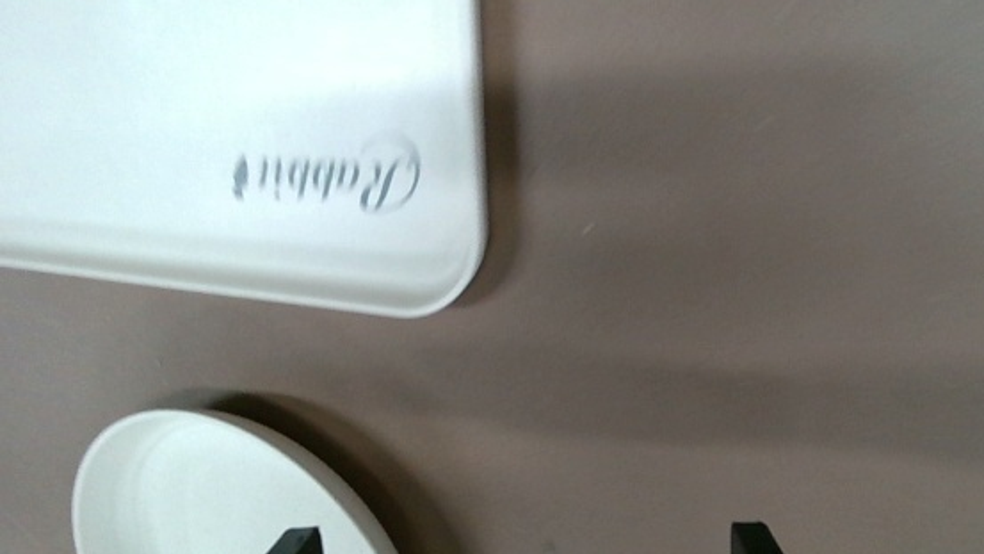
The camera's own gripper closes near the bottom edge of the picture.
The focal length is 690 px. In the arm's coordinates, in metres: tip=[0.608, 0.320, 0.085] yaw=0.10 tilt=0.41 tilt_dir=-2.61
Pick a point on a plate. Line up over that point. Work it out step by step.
Plate: pixel (187, 496)
Going straight down, the gripper lands at: (632, 390)
Offset right in the image: about -0.226 m
Offset up in the image: about -0.091 m
Image right, in the arm's axes = (cos(yaw), sin(yaw)) = (cos(0.10), sin(0.10)) = (0.995, 0.100)
Image up, in the arm's axes = (-sin(yaw), cos(yaw)) = (-0.100, 0.995)
Move = offset right * image right + offset up * image up = -0.226 * (0.995, 0.100) + (-0.091) * (-0.100, 0.995) = (-0.216, -0.113) m
New position = tip + move = (0.608, 0.320) + (-0.216, -0.113) = (0.392, 0.207) m
Distance to move = sqrt((-0.216)^2 + (-0.113)^2) = 0.244 m
Already lined up (within 0.02 m)? 0.244 >= 0.02, so no
